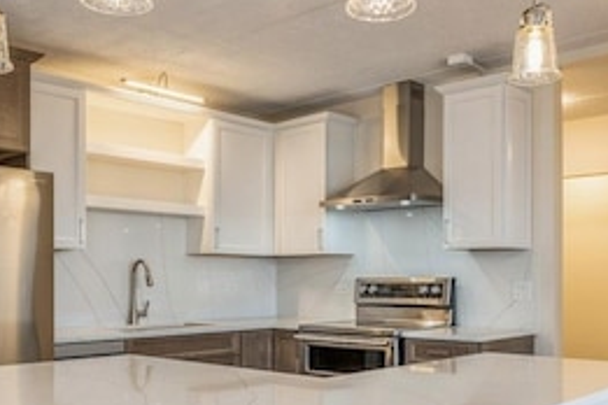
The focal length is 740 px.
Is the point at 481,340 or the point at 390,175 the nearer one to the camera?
the point at 481,340

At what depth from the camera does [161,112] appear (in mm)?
4901

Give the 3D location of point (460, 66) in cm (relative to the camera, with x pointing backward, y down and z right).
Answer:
(-438, -78, 91)

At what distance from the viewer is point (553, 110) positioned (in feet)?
13.8

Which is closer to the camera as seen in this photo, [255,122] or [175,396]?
[175,396]

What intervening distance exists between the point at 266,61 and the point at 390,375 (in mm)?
2604

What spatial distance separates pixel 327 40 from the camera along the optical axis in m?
3.97

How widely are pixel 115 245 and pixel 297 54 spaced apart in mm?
1658

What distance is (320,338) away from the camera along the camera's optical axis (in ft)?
14.6

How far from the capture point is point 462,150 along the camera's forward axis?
14.2 ft

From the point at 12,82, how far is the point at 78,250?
3.67 ft

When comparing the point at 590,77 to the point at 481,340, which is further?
the point at 590,77

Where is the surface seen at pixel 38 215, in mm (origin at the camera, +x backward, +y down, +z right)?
(-3477, 67, -1229)

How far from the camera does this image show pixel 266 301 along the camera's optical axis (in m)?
5.61

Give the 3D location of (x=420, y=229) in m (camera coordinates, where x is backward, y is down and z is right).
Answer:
(-4.89, 0.18, 0.77)

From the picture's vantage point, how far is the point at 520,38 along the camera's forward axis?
82.2 inches

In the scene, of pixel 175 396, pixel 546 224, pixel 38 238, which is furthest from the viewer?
pixel 546 224

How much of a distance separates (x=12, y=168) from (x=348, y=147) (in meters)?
2.37

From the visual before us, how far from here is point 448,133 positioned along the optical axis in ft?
14.4

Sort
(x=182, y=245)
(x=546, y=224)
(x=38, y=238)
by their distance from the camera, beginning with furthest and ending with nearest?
(x=182, y=245), (x=546, y=224), (x=38, y=238)

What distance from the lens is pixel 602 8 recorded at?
3.44 metres

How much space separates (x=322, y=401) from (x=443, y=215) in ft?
9.48

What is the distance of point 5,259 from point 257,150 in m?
2.20
